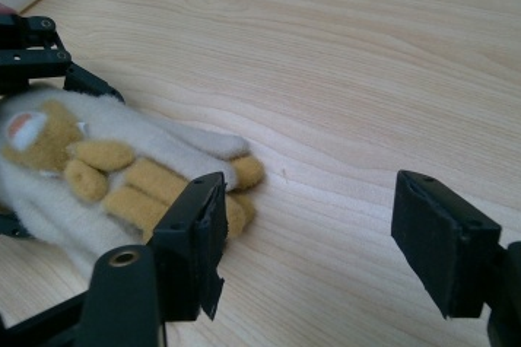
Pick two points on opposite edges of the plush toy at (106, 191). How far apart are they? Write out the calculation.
Physical span ~ 9.6 cm
Opposite edges: (82, 272), (132, 110)
Span in pixels = sqrt((132 - 82)**2 + (272 - 110)**2) = 170 px
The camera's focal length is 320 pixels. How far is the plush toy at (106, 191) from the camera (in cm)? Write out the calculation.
Depth = focal length * physical span / span in pixels = 320 * 9.6 / 170 = 18.1 cm
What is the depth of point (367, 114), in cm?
20.1
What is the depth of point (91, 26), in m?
0.307
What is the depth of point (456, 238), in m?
0.069
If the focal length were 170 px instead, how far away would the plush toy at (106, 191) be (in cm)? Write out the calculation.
Depth = focal length * physical span / span in pixels = 170 * 9.6 / 170 = 9.6 cm
